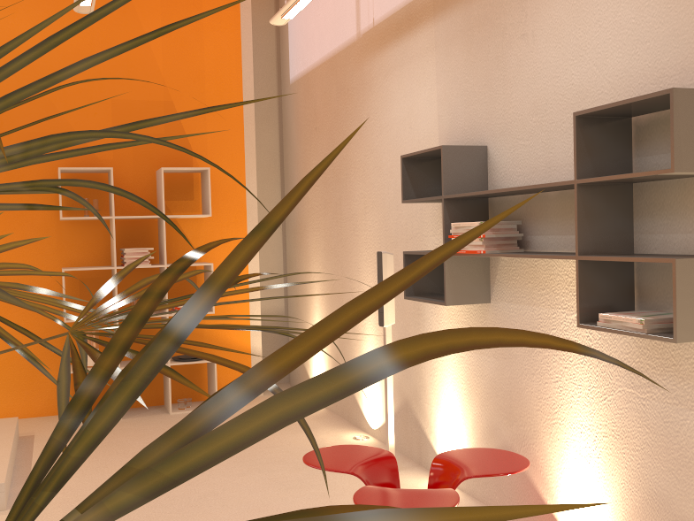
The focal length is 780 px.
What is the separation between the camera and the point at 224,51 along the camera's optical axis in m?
6.80

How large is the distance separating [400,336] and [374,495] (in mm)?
2148

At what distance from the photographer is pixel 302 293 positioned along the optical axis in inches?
273

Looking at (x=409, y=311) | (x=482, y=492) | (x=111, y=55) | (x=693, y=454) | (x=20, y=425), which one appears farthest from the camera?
(x=20, y=425)

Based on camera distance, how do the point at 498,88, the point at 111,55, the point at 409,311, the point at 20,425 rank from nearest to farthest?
the point at 111,55 → the point at 498,88 → the point at 409,311 → the point at 20,425

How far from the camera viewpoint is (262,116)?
293 inches

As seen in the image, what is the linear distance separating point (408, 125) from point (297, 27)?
2.46 meters

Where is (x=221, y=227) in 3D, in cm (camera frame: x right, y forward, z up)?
(-110, 683, 29)

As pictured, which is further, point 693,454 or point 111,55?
point 693,454

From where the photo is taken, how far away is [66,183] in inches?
47.6

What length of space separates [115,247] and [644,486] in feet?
14.5

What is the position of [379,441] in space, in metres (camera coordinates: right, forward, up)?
(0.22, 5.37, -1.24)

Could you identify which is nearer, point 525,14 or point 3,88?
point 525,14

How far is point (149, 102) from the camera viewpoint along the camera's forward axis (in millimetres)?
6590

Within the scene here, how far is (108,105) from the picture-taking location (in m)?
6.47

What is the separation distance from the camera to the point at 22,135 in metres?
6.24

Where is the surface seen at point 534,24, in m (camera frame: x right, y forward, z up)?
(0.84, 3.53, 1.06)

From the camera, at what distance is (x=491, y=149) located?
3.90m

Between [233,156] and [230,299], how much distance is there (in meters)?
1.26

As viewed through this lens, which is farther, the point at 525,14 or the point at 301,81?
the point at 301,81

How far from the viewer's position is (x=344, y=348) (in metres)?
5.99

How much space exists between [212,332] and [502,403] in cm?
351

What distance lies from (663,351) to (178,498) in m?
2.69
